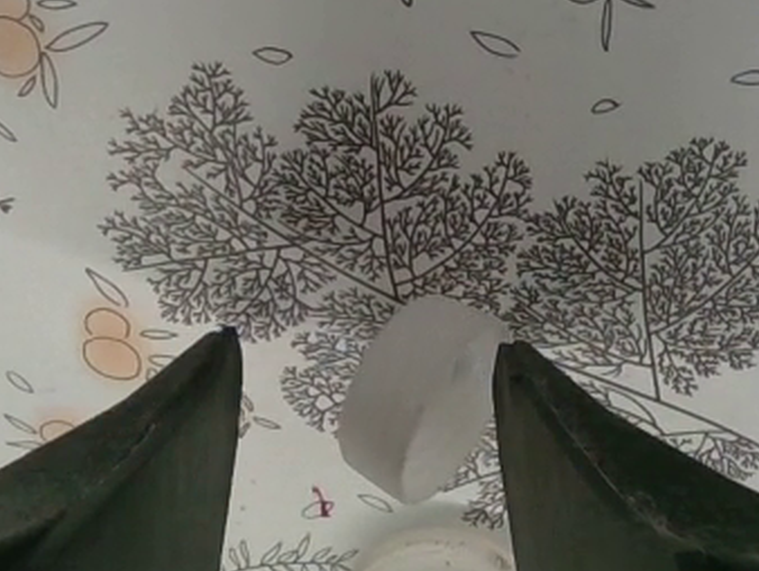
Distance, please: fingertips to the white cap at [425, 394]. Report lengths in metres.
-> 0.013 metres.
